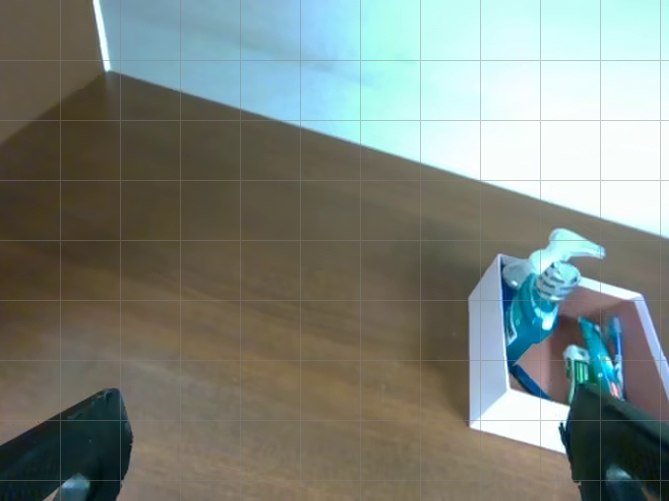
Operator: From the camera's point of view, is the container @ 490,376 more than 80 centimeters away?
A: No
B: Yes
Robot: A
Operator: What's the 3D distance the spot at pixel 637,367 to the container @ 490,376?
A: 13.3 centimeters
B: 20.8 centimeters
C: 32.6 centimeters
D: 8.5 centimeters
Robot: B
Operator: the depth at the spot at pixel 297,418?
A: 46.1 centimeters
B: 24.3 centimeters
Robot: A
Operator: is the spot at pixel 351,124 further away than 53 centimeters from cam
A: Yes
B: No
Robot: A
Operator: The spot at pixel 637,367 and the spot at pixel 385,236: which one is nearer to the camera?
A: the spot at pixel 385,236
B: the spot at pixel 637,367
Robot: B
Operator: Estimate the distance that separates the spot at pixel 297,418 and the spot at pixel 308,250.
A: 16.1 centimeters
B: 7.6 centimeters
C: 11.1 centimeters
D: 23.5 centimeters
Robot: D
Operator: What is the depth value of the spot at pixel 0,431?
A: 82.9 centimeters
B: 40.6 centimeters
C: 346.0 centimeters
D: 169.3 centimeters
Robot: B
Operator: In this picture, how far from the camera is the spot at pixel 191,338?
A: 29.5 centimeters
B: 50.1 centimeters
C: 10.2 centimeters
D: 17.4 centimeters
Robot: B
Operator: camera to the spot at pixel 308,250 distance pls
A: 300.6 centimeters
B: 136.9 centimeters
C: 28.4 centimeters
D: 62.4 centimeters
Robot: D
